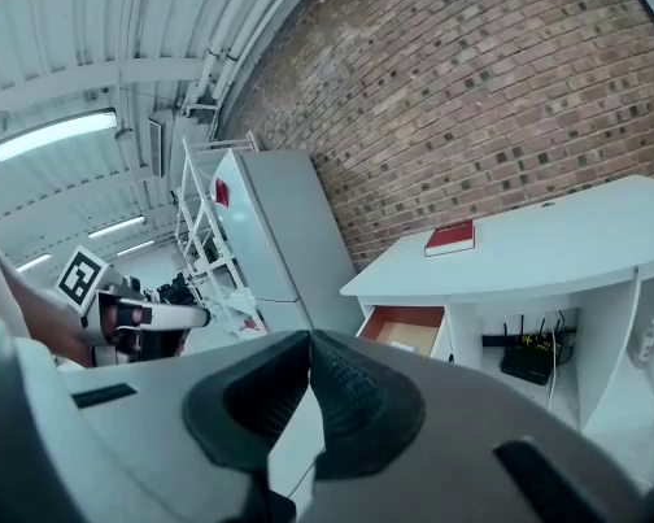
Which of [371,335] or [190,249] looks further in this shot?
[190,249]

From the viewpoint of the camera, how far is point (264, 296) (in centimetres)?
122.1

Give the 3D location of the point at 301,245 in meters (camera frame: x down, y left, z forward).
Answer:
(-0.086, 0.142, 1.090)

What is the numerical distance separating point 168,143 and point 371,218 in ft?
8.473

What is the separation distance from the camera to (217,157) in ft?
4.515

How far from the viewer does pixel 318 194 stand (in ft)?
4.065

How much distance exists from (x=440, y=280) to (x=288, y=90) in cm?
158.3

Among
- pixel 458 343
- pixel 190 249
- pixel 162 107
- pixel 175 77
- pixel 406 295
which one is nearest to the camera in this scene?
pixel 406 295

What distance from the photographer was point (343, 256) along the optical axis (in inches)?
52.08

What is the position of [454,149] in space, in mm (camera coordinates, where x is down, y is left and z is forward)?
(-499, -603, 739)

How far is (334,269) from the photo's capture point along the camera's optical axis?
4.086 feet

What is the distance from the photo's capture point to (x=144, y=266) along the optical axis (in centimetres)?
436.0

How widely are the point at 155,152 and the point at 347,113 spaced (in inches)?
97.88

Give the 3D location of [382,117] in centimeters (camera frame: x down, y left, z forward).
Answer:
(-76.0, -30.7, 87.2)

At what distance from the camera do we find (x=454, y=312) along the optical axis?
0.566 m

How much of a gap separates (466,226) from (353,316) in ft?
2.908

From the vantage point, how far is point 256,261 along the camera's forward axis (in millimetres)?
1097

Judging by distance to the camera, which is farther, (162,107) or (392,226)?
(162,107)

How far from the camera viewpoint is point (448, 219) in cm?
90.8

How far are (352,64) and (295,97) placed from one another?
0.513 metres

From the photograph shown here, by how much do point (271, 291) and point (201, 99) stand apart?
2.014 meters

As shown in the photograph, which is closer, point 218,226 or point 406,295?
point 406,295

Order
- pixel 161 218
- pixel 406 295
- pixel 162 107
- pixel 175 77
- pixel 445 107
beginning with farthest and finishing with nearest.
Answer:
pixel 161 218 > pixel 162 107 > pixel 175 77 > pixel 445 107 > pixel 406 295
